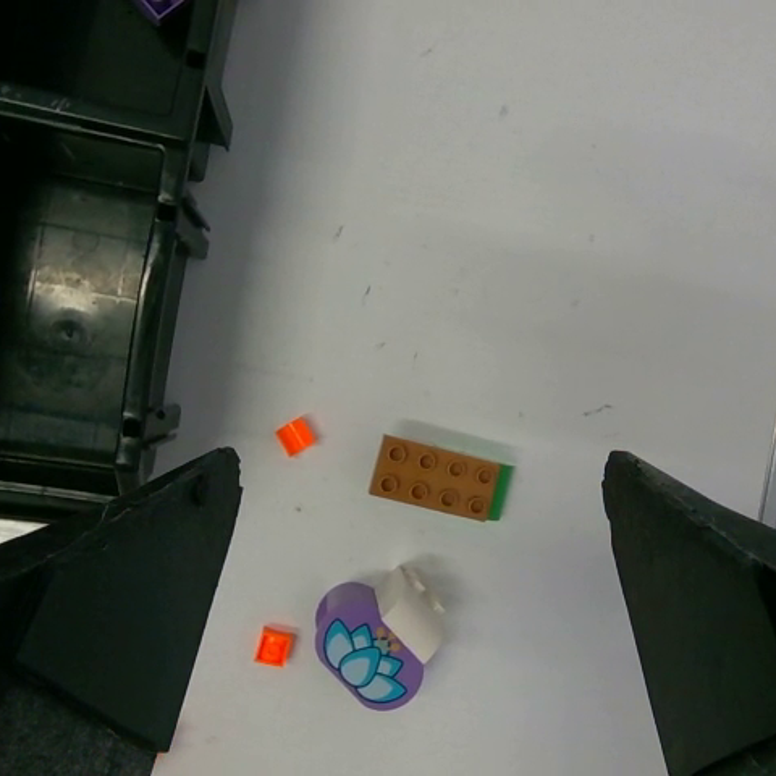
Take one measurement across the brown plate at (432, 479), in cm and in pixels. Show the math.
Real size ≈ 3.2 cm
Edges: (433, 510), (447, 450)
Apparent size = √((447 − 433)² + (510 − 450)²) = 62 px
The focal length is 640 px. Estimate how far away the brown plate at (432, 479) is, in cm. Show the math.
Depth = focal length × real size / apparent size = 640 × 3.2 / 62 = 33.0 cm
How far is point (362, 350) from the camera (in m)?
0.351
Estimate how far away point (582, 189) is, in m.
0.375
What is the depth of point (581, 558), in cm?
37.5
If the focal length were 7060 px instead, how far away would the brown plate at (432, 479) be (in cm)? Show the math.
Depth = focal length × real size / apparent size = 7060 × 3.2 / 62 = 364.4 cm
